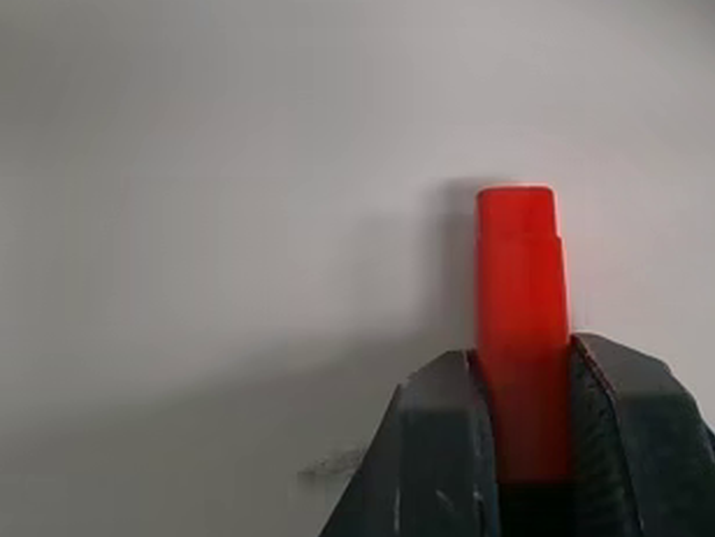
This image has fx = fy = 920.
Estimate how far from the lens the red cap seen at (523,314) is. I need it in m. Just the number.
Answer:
0.095
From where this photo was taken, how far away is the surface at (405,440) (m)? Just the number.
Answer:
0.074
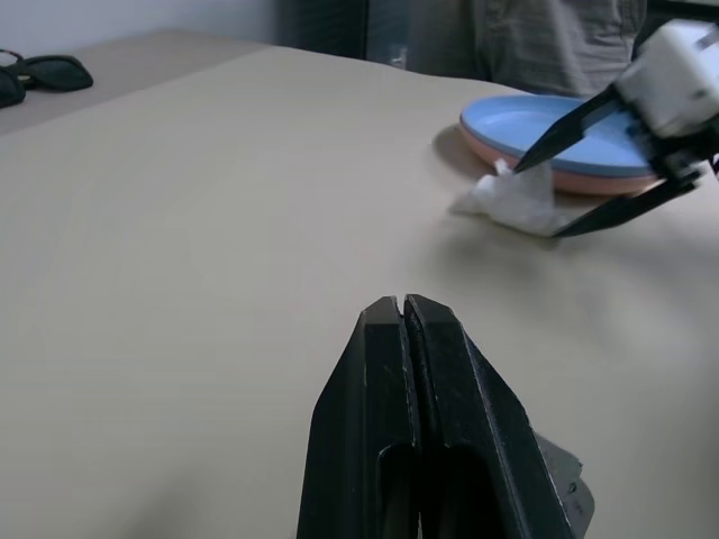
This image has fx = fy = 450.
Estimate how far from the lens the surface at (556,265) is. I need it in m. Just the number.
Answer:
0.273
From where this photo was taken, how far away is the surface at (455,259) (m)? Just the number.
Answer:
0.274
